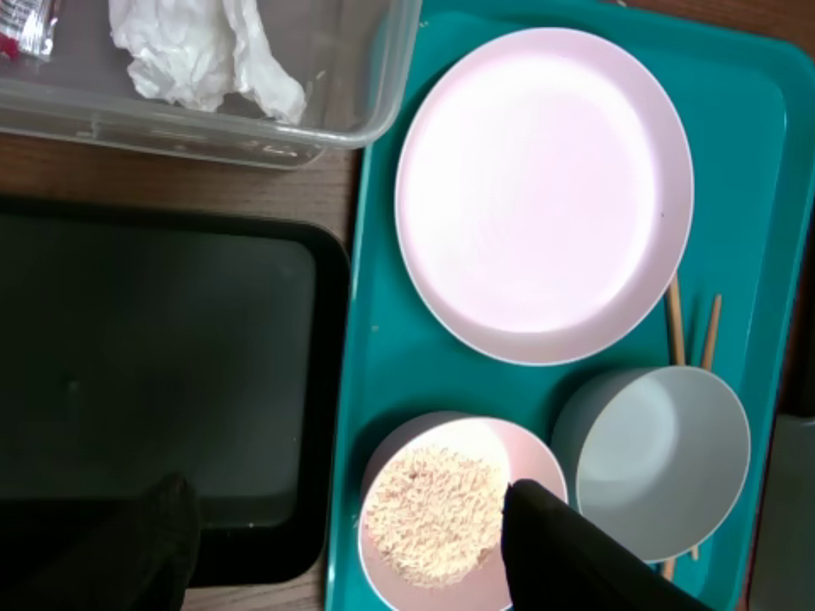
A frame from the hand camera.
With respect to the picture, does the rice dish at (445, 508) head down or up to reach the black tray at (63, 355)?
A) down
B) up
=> B)
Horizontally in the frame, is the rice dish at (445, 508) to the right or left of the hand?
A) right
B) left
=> A)
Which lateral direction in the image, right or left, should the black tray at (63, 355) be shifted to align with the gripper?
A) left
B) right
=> B)
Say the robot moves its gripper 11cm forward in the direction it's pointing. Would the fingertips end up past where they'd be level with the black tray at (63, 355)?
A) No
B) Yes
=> A)
